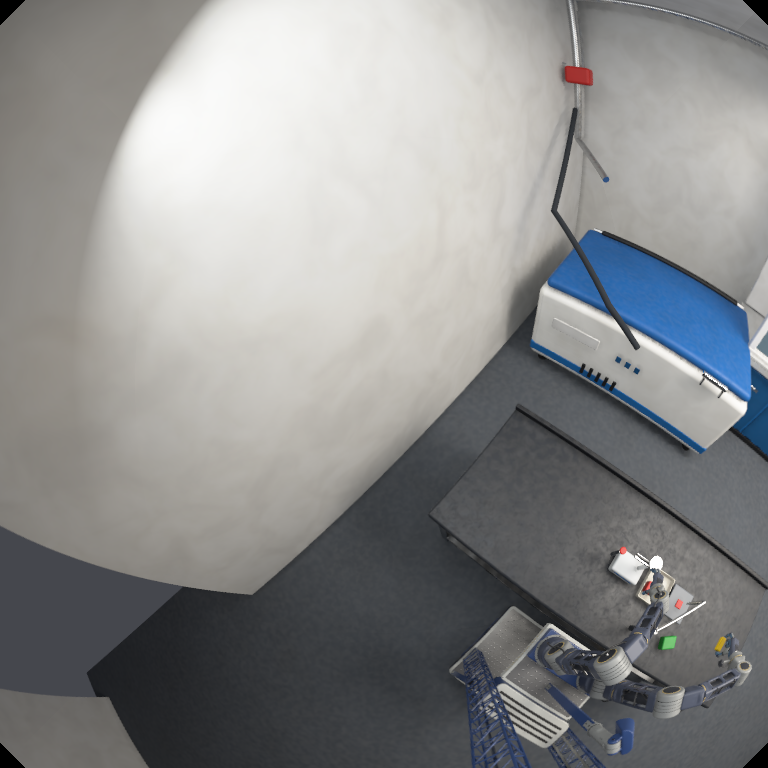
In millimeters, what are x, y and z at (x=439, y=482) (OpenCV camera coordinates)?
(440, 781, 2404)

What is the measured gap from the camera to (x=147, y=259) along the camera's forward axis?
0.691 metres

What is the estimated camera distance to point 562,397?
2581 millimetres

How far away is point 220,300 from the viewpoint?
3.085 ft

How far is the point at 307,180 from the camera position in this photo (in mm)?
918

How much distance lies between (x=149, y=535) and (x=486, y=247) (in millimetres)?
2597

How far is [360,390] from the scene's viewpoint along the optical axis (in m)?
1.754

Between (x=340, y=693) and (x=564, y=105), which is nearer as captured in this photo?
(x=340, y=693)

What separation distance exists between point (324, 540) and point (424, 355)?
5.365 ft

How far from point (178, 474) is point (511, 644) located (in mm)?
2141

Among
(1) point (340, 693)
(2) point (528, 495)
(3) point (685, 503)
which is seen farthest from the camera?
(3) point (685, 503)

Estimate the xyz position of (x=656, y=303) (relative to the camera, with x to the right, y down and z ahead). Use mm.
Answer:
(2131, -630, 1775)

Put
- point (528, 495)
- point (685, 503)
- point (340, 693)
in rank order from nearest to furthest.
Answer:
1. point (528, 495)
2. point (340, 693)
3. point (685, 503)

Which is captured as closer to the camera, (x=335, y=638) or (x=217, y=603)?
(x=335, y=638)

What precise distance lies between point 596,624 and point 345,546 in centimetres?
184.0

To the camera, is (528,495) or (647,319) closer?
(528,495)

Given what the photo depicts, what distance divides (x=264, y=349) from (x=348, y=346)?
1.474 feet

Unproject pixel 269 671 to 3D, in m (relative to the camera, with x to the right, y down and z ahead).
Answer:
(-0.904, 2.270, 1.650)

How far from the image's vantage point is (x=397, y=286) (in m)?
1.532

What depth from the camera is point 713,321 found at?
1.540 m

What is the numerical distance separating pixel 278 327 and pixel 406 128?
100.7cm

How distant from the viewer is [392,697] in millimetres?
1447

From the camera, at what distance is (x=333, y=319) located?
135.3 cm
